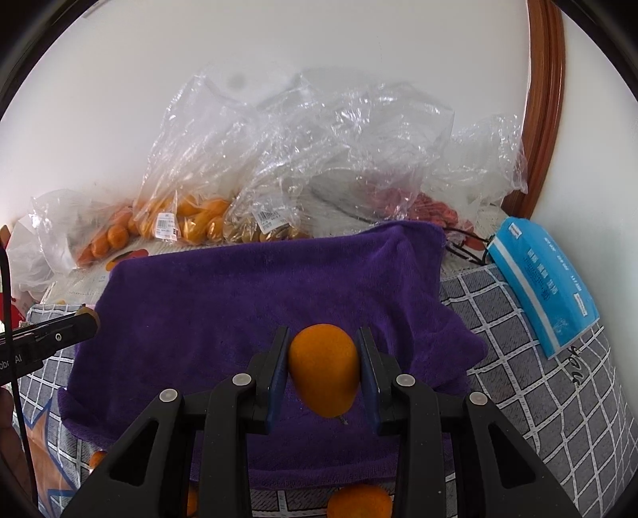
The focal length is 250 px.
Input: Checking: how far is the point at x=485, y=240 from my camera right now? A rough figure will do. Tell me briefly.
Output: The depth at the point at x=485, y=240 is 28 centimetres.
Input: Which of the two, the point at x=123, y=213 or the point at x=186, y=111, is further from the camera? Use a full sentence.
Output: Of the point at x=123, y=213 and the point at x=186, y=111, the more distant from the viewpoint is the point at x=123, y=213.
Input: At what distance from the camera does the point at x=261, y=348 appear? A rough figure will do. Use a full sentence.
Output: Along the camera's viewing axis, the point at x=261, y=348 is 19 centimetres out.
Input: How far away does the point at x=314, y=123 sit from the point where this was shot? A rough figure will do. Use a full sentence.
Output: The camera sees the point at x=314, y=123 at a depth of 20 centimetres.
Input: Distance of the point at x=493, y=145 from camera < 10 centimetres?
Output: nope
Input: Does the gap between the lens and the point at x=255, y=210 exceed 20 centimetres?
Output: yep
